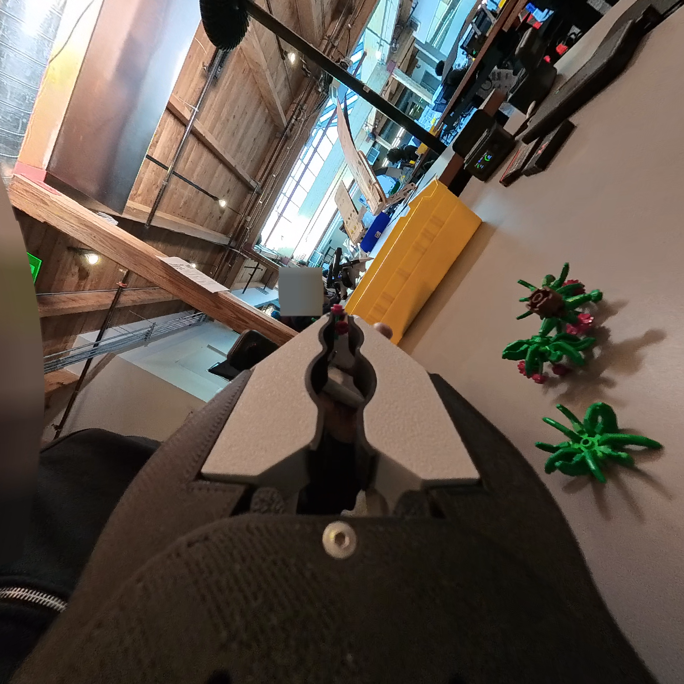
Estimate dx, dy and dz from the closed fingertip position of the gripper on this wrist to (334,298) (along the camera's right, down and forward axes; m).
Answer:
(-0.048, -0.258, 1.627)

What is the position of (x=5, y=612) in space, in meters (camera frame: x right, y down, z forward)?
(-0.222, 0.178, 0.189)

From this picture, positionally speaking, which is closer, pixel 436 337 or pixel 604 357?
pixel 604 357

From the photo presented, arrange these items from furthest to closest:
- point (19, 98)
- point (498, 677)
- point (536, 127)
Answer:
point (19, 98) > point (536, 127) > point (498, 677)

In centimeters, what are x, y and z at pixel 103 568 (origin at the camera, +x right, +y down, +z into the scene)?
(-4.1, 3.9, 4.9)

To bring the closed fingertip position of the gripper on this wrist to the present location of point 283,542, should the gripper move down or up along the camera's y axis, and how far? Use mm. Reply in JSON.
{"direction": "down", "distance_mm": 49}

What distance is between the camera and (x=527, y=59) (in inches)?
18.89

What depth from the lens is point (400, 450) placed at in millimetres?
69

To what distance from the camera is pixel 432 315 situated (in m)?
0.44

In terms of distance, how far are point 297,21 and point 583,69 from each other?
630.6 cm

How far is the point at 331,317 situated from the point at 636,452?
146 millimetres

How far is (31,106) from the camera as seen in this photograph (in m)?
1.49

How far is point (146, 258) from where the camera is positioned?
1886mm

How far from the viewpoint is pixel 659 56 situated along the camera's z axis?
0.870ft

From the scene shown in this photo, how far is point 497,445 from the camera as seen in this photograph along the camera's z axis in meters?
0.07

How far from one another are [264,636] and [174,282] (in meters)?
2.23

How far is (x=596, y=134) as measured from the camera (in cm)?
29.2

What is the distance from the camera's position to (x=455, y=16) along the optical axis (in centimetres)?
460.7

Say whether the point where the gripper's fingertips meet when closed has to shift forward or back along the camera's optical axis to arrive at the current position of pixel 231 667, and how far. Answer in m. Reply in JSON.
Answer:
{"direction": "back", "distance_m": 0.115}

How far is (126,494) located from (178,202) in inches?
208.96

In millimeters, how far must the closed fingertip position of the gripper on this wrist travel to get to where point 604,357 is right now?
150

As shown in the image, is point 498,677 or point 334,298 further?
point 334,298

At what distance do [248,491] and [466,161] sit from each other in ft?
2.22

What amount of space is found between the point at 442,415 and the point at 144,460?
1.437ft

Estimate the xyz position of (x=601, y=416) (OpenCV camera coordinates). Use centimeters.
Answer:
(12.3, 3.5, 13.6)

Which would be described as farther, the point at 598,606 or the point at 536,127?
the point at 536,127

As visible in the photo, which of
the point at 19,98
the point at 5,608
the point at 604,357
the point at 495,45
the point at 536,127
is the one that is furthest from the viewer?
the point at 495,45
